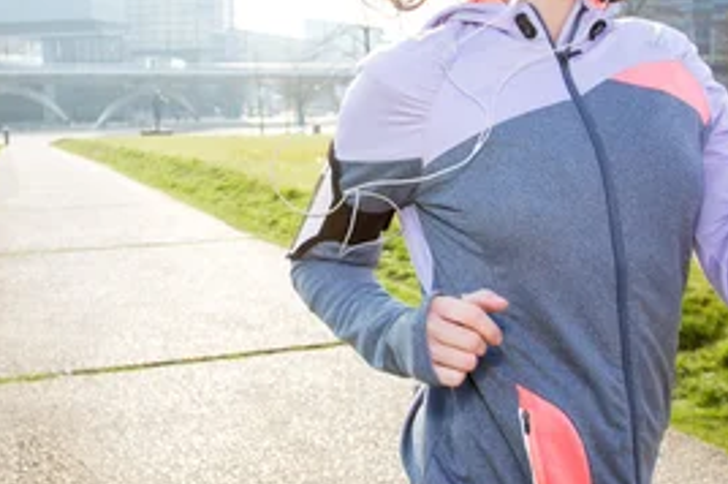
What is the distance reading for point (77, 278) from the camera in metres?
8.17

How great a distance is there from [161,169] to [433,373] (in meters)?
20.8

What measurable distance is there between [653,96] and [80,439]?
12.0 ft

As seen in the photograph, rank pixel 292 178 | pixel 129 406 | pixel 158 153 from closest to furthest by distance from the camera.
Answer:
pixel 129 406
pixel 292 178
pixel 158 153

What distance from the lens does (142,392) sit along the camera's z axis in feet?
16.3

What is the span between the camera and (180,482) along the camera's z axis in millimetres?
3799

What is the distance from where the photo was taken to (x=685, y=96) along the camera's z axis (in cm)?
150

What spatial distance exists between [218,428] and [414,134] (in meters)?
3.33

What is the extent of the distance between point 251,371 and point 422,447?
3901 mm

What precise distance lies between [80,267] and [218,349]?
3.59 meters

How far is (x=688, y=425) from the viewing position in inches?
175

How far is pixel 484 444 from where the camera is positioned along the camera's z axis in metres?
1.40

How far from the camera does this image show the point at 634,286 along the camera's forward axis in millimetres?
1379

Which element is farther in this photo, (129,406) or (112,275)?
(112,275)

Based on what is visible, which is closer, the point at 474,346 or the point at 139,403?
the point at 474,346

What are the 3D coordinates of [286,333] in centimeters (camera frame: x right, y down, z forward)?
(-59, 66, 613)

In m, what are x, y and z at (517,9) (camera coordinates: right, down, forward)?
(0.26, -0.41, 1.45)

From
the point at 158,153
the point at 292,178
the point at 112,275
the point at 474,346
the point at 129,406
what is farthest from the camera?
the point at 158,153

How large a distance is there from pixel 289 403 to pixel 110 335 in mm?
2080

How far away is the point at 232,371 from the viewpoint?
5317mm

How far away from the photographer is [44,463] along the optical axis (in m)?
3.96

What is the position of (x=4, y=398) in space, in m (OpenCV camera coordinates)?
(-2.14, 0.92, 4.82)

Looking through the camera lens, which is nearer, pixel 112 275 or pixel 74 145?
pixel 112 275
